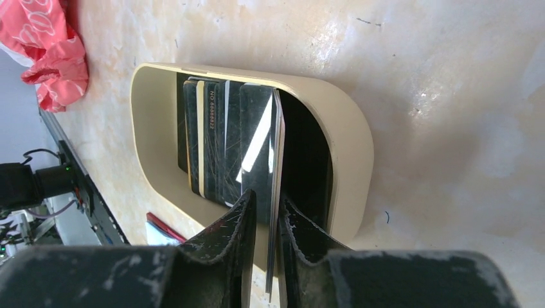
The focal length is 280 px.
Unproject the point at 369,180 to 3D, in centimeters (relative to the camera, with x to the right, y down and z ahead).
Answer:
(4.7, 1.2, 13.4)

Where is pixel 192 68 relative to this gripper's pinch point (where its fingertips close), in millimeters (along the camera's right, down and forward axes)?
(-41, -69, 5)

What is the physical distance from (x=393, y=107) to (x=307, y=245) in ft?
0.274

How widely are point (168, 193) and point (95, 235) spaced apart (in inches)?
20.32

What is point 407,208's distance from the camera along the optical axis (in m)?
0.133

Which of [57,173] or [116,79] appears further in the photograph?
[57,173]

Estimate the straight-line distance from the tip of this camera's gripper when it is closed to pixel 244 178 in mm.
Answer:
25

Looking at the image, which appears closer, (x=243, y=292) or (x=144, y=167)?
(x=243, y=292)

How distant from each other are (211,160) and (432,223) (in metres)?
0.137

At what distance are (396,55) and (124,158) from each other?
1.232ft

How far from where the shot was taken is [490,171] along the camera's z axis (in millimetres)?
108

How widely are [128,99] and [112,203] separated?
234 mm

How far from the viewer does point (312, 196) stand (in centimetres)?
14.7

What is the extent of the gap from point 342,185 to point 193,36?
6.97 inches

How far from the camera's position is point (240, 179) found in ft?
0.578

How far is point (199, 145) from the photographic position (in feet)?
0.655

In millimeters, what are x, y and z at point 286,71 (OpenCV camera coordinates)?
(8, -50, 165)

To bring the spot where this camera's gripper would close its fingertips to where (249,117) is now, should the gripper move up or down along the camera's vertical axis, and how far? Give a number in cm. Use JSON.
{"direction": "up", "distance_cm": 4.2}

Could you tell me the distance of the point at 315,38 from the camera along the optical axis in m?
0.147

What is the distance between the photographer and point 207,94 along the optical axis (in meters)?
0.180

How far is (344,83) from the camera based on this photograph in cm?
14.2

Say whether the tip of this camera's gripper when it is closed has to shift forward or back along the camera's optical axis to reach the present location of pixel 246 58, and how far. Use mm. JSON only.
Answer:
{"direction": "forward", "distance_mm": 35}

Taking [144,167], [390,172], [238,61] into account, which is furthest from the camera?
[144,167]

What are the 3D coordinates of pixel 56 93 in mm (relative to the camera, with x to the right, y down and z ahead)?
(-342, -99, 434)

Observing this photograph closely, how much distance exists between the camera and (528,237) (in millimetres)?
105

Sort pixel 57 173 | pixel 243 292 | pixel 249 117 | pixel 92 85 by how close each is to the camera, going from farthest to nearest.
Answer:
pixel 57 173, pixel 92 85, pixel 249 117, pixel 243 292

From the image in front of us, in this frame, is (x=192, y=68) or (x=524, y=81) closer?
(x=524, y=81)
